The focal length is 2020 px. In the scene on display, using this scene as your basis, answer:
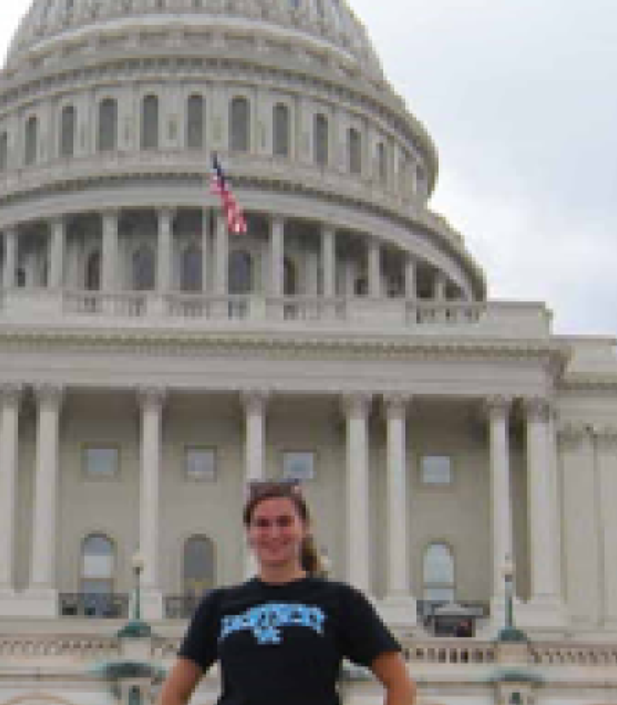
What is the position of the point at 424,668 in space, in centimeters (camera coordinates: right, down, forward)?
(65, 179, 1146)

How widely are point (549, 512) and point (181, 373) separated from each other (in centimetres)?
958

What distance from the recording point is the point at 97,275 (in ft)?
176

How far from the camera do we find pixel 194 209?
55018mm

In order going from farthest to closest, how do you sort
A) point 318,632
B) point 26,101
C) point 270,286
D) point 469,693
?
point 270,286
point 26,101
point 469,693
point 318,632

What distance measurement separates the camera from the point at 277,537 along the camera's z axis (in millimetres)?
7946

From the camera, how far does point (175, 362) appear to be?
47.5 meters

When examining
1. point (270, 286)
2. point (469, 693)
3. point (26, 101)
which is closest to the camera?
point (469, 693)

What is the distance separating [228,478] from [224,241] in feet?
17.6

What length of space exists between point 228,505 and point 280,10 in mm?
12239

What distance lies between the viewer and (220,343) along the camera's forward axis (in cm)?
4688

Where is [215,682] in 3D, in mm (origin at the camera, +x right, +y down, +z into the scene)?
(-379, 1340, 8193)

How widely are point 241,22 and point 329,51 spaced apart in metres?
36.3

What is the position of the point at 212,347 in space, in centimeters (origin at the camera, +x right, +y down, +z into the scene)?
(-224, -11, 4694)

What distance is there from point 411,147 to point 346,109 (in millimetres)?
27400

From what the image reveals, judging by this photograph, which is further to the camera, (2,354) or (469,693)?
(2,354)

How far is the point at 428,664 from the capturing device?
11763mm

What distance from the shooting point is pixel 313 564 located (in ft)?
26.8

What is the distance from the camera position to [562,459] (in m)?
48.0

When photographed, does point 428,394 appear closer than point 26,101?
No

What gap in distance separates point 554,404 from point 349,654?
4056cm

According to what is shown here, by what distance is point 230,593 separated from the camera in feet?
26.2

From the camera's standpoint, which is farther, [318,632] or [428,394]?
[428,394]
